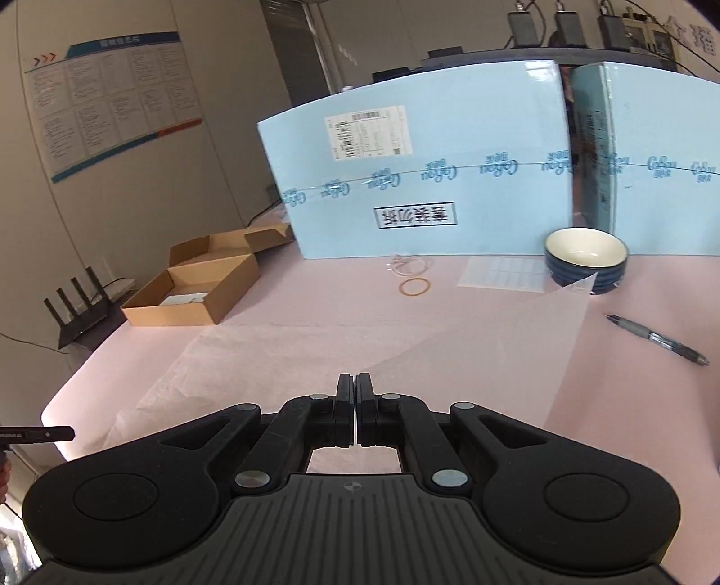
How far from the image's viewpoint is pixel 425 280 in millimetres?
467

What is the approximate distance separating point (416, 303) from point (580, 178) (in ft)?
1.353

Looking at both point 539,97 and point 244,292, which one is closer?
point 539,97

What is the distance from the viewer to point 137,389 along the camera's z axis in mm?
418

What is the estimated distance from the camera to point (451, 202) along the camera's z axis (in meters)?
0.464

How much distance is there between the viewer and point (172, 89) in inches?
64.82

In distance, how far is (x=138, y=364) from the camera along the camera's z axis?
0.477m

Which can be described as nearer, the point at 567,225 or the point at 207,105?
the point at 567,225

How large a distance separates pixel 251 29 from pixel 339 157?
116.19 inches

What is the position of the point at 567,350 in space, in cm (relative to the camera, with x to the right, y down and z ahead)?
(21.8, 4.9, 28.3)

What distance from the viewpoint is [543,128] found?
13.24 inches

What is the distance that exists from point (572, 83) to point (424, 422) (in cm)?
60.1

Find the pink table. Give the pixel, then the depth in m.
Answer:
(608, 383), 0.232 m

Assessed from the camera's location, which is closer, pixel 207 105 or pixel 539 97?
pixel 539 97

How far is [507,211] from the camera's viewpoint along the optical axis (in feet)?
1.409

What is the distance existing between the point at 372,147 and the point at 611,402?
17.60 inches

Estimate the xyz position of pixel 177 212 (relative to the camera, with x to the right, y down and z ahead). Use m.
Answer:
(-1.060, -0.551, 1.827)

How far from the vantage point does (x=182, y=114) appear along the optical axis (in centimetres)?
175.9
